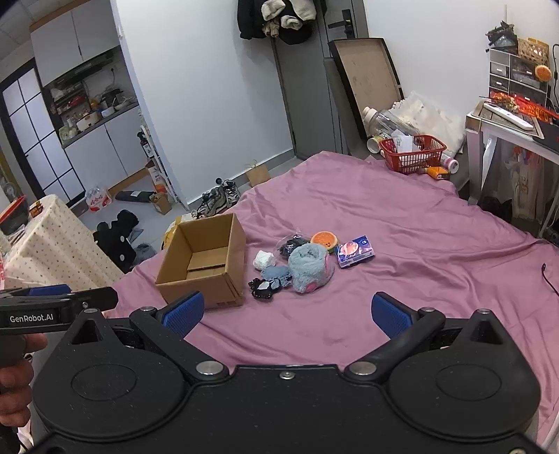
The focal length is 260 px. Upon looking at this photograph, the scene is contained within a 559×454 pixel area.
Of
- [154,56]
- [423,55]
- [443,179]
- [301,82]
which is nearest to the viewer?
[443,179]

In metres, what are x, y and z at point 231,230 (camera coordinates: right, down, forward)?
(-0.109, 0.001, 0.503)

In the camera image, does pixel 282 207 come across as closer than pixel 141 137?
Yes

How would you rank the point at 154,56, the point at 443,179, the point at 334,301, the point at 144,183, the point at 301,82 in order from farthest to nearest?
1. the point at 144,183
2. the point at 301,82
3. the point at 154,56
4. the point at 443,179
5. the point at 334,301

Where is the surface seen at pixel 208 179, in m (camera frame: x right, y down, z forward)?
(-0.498, -0.317, 1.565)

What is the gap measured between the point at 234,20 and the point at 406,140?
4.074 ft

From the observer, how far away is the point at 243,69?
1347 mm

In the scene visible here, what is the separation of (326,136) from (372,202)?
1.045 m

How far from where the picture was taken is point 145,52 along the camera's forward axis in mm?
961

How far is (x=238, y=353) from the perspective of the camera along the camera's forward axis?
37.7cm

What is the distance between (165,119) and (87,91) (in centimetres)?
167.1

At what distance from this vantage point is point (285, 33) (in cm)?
107.7

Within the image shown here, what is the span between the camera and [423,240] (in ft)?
1.565

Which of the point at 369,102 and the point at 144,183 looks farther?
the point at 144,183

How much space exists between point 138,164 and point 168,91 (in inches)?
51.26

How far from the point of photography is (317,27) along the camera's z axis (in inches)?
41.02

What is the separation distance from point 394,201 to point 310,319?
36.6 centimetres

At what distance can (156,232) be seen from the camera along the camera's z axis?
148.6cm

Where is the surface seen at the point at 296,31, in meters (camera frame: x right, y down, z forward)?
(0.048, -1.021, 1.049)

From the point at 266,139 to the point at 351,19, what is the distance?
39.02 inches

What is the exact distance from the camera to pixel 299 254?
0.465 m

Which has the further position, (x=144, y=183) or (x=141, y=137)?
(x=144, y=183)

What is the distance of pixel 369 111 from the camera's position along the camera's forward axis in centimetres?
80.7
